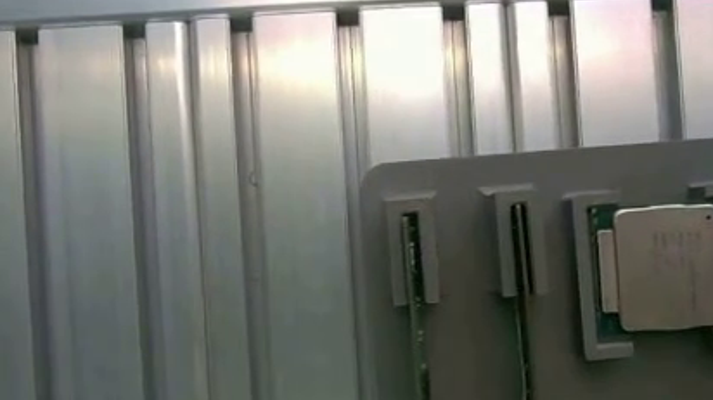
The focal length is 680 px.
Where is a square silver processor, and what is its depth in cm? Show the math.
Position in the image: (670, 253)
Edge pixels: (667, 206), (673, 329)
Size in pixels = sqrt((673 - 667)^2 + (329 - 206)^2) = 123 px
Physical size: about 4.3 cm
Depth = focal length * physical size / size in pixels = 680 * 4.3 / 123 = 23.8 cm
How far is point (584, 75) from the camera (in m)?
0.257
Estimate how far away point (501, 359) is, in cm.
24.5
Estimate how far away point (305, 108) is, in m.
0.254
